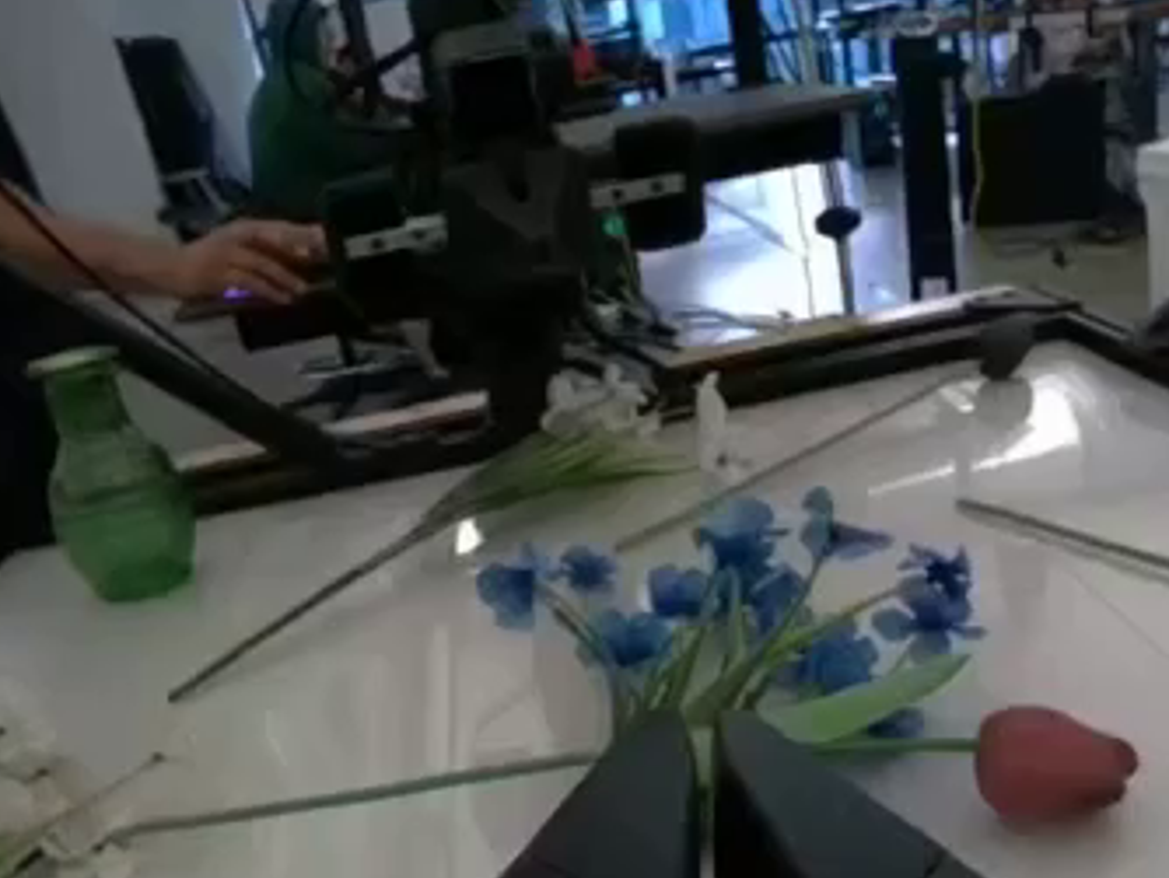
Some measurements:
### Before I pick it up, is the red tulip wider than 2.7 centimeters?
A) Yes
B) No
A

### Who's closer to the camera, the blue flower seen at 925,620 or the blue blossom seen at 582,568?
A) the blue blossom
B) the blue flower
B

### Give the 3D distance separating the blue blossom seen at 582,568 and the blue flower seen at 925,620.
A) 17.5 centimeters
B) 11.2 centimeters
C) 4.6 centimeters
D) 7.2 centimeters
A

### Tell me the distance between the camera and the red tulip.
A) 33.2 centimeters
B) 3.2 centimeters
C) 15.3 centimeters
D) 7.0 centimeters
A

